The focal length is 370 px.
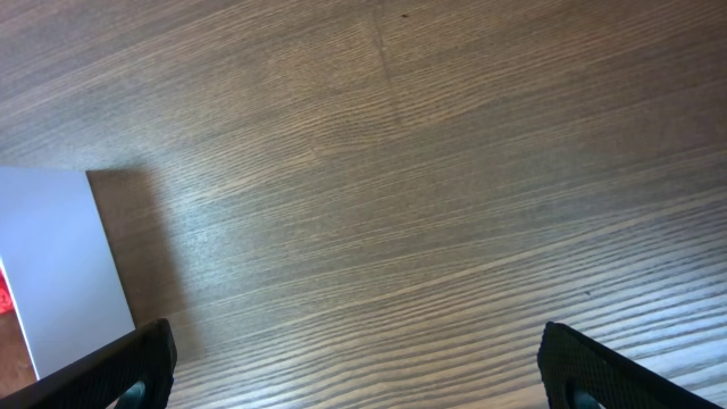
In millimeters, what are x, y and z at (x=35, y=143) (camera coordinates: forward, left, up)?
(332, 295, 54)

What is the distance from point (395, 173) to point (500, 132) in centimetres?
8.8

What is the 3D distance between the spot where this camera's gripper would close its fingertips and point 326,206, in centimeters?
21.6

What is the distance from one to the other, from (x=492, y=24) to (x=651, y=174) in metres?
0.168

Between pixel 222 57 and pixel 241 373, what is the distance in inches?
10.73

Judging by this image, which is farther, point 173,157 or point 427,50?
point 173,157

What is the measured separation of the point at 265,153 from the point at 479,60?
0.189m

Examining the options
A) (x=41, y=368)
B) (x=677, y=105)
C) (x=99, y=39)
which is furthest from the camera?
(x=99, y=39)

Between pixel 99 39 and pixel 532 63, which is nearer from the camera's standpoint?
pixel 532 63

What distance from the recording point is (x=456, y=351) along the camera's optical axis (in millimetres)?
300

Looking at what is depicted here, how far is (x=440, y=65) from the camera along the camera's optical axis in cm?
29.3

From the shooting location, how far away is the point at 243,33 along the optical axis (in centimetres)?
30.8

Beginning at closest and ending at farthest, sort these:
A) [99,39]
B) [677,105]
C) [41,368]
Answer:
1. [41,368]
2. [677,105]
3. [99,39]

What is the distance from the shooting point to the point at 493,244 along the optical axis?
11.55 inches

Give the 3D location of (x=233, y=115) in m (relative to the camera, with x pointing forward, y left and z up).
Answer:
(0.312, 0.107, 0.075)

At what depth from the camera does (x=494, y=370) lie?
29.7cm

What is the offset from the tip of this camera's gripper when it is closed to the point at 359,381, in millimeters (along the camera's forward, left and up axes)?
(215, 0, -115)

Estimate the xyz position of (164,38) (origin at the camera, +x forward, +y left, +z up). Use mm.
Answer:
(316, 169, 143)

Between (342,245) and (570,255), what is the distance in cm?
18.1

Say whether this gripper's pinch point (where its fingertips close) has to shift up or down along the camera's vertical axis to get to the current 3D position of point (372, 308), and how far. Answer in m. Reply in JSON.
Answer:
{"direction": "down", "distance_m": 0.052}

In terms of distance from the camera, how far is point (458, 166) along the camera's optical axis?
29.4 centimetres

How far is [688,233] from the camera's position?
0.278m

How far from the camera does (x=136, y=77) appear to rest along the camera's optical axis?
320 mm

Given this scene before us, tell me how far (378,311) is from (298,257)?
0.081m

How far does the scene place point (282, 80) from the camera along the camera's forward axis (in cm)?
30.6

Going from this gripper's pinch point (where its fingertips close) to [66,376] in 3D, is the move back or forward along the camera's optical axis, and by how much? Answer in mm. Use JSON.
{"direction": "back", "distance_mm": 31}
